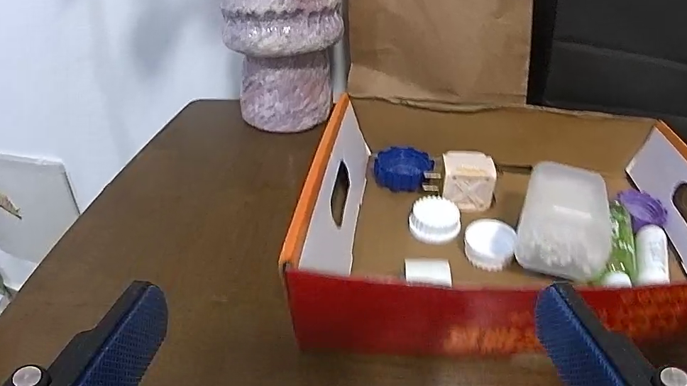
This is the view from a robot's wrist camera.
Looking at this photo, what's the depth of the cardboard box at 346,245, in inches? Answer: Its depth is about 11.8in.
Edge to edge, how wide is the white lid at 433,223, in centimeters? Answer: I'd put it at 3.9cm.
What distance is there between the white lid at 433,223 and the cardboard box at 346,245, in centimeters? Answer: 6.9cm or so.
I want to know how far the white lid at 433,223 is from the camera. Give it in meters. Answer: Maybe 0.320m.
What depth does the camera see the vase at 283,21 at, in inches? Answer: I'd say 15.9in.
